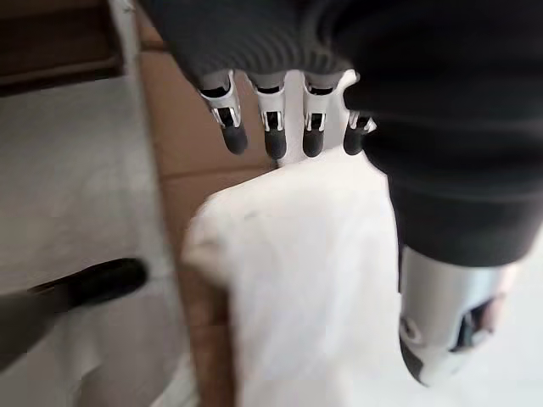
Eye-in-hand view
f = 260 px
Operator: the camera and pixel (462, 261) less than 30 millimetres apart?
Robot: no
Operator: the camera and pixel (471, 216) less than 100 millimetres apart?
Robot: yes
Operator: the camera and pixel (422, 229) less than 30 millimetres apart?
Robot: no
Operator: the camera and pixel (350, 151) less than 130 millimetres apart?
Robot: no
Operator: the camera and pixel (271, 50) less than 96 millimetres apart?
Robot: yes
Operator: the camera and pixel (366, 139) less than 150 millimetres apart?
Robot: yes
